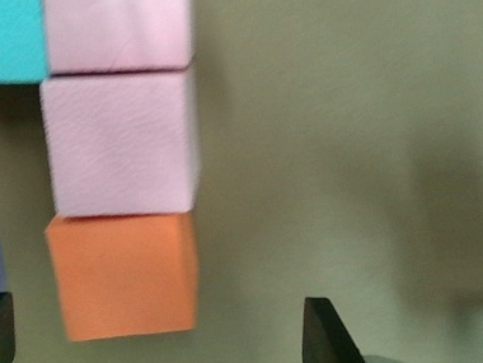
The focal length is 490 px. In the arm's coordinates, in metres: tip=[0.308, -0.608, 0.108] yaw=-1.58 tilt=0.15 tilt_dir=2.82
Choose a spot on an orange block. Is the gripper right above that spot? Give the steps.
Orange block: at (126, 270)
Spot straight below the gripper: (172, 249)
Offset right in the image ≈ -0.021 m
Offset up in the image ≈ -0.010 m
Image right, in the arm's axes = (cos(yaw), sin(yaw)) = (cos(-1.58), sin(-1.58)) = (-0.009, -1.000)
Image up, in the arm's axes = (-sin(yaw), cos(yaw)) = (1.000, -0.009)
Move = offset right * image right + offset up * image up = -0.021 * (-0.009, -1.000) + (-0.010) * (1.000, -0.009) = (-0.010, 0.021) m
Target = tip + move = (0.308, -0.608) + (-0.010, 0.021) = (0.298, -0.587) m
Distance to move = sqrt((-0.010)^2 + 0.021^2) = 0.023 m
Lined up (within 0.02 m)? 0.023 >= 0.02, so no
